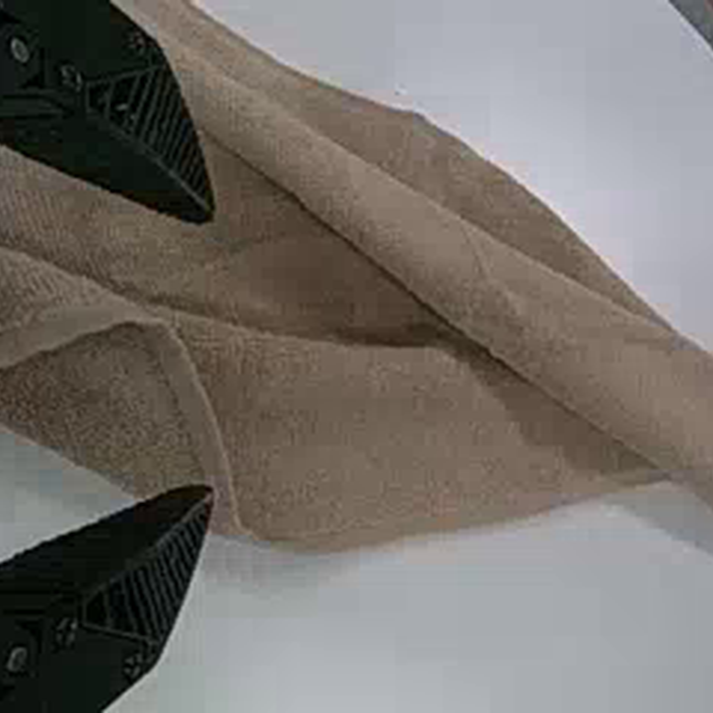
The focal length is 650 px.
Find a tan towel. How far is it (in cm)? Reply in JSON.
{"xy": [369, 355], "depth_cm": 27.2}
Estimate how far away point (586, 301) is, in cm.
32.5
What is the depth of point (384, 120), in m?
0.295
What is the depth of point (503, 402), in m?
0.313
